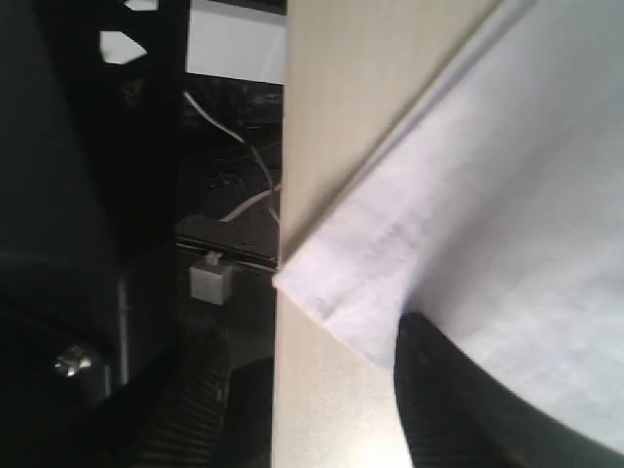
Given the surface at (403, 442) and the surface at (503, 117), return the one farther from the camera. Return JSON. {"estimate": "surface at (403, 442)"}
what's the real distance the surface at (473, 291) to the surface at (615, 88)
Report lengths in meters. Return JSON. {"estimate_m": 0.051}
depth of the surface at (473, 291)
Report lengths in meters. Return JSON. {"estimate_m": 0.114}
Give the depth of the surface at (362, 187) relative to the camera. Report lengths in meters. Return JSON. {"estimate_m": 0.115}
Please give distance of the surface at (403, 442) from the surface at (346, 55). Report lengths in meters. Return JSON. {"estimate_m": 0.108}
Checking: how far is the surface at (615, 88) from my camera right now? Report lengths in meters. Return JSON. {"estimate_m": 0.090}
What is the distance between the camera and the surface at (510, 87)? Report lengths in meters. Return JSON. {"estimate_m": 0.096}
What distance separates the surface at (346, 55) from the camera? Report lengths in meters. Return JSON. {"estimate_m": 0.107}
